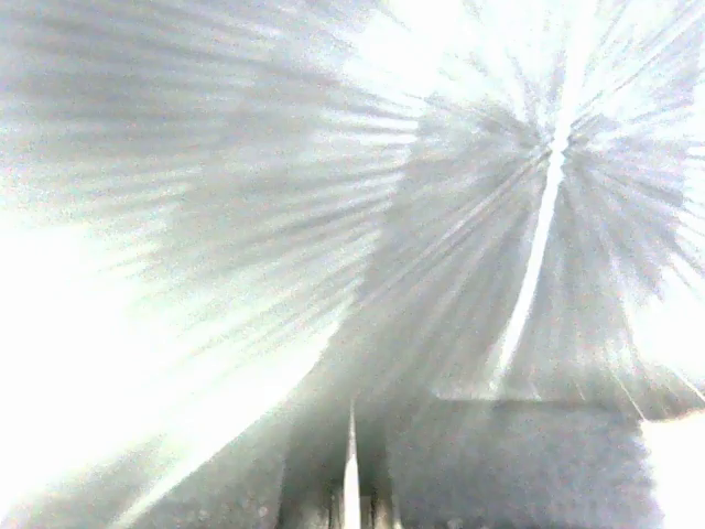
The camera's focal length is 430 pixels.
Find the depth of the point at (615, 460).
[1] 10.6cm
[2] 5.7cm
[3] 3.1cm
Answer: [3] 3.1cm
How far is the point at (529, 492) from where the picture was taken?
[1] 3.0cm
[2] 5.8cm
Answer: [1] 3.0cm
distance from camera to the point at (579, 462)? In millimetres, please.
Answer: 31mm
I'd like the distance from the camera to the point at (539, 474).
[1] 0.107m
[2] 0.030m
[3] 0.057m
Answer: [2] 0.030m
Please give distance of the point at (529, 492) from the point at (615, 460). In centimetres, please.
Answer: 0.7cm
